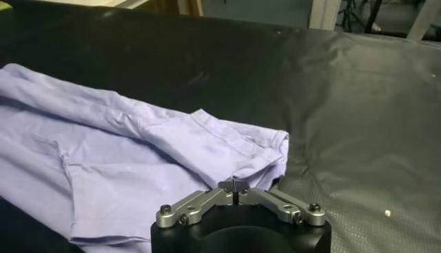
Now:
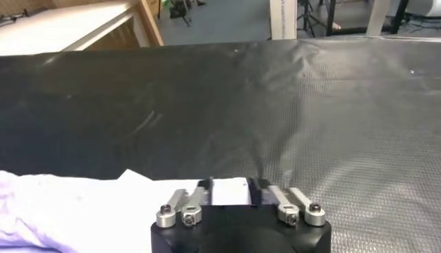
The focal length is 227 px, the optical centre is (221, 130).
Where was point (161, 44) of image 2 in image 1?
[201, 14]
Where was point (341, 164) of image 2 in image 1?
[353, 136]
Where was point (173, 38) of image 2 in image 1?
[207, 12]
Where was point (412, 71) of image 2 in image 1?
[433, 76]
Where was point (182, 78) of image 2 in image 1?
[228, 49]
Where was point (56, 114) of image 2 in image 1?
[116, 61]
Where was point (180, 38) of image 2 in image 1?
[215, 13]
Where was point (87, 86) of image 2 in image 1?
[142, 42]
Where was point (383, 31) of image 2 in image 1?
[424, 39]
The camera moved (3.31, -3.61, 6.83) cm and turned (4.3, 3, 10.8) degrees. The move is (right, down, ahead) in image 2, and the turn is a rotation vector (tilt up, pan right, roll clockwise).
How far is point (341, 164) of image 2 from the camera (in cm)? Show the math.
Same point in image 1: (353, 136)
Lens distortion: small
With the camera's turn undone = (353, 136) rotated by (-4.3, -3, -10.8) degrees = (338, 129)
Disparity in y = 129 - 164 = -35 px
Pixels from centre = 129 - 130 = -1 px
Depth = (focal length * move down - pixels from centre * move ahead) / disparity = (227 * (-3.61) - (-1) * 6.83) / (-35) = (-819.47 - (-6.83)) / (-35) = -812.64 / (-35) = 23.2 cm
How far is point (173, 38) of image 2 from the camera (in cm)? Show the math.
Same point in image 1: (207, 12)
Lens distortion: small
With the camera's turn undone = (207, 12) rotated by (-4.3, -3, -10.8) degrees = (176, 38)
Disparity in x = 176 - 173 = 3 px, too small to triangulate
Depth ~ 287.1 cm
